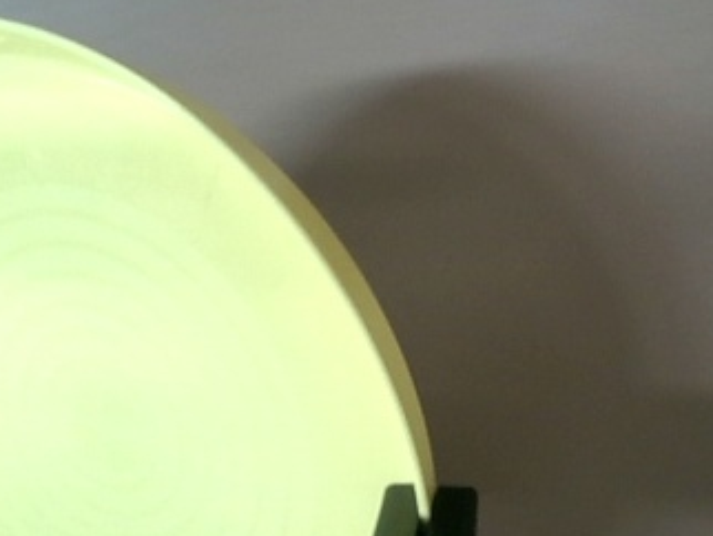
Query: camera distance: point x=629, y=211 less than point x=215, y=167?
Result: No
Query: camera distance: point x=377, y=105 less than point x=242, y=218?
Result: No
Query: camera distance: point x=249, y=114 less than point x=226, y=486?
Result: No
Query: Give me the direct distance from point x=377, y=105 to point x=242, y=218. [metres]
Result: That's roughly 0.093 meters.
